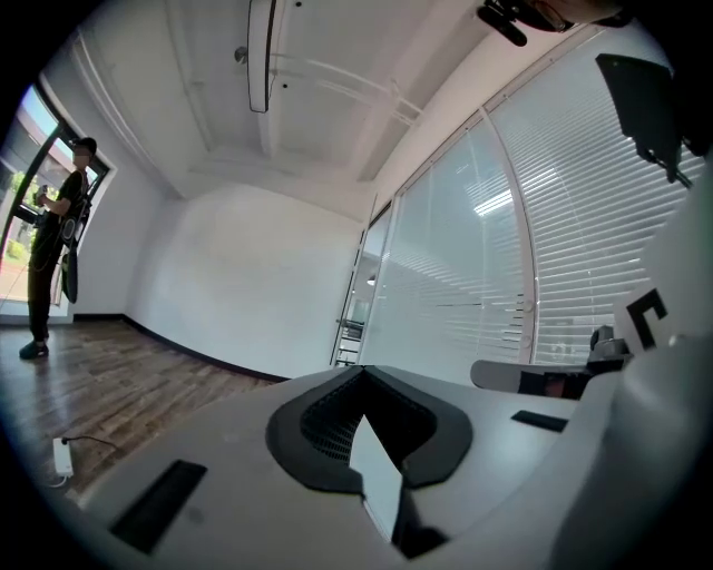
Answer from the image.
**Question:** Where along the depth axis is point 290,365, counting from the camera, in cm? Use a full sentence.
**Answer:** Point 290,365 has a depth from the camera of 202.7 cm.

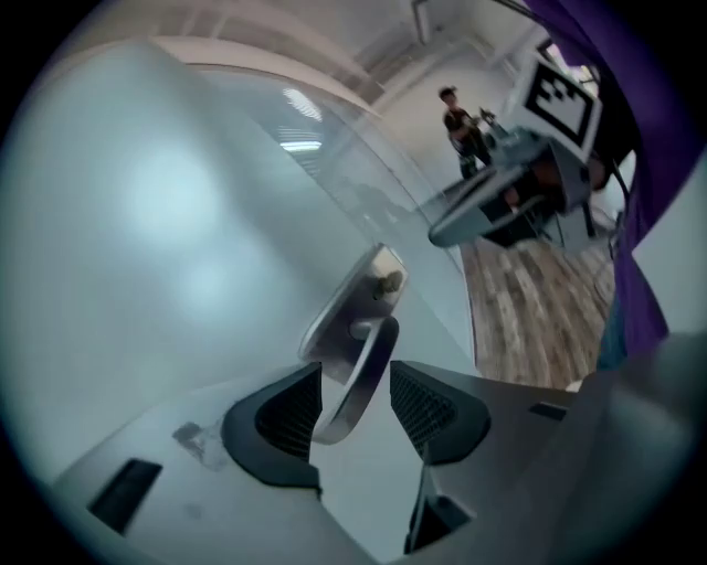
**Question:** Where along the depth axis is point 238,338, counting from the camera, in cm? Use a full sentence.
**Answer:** Point 238,338 has a depth from the camera of 16.3 cm.

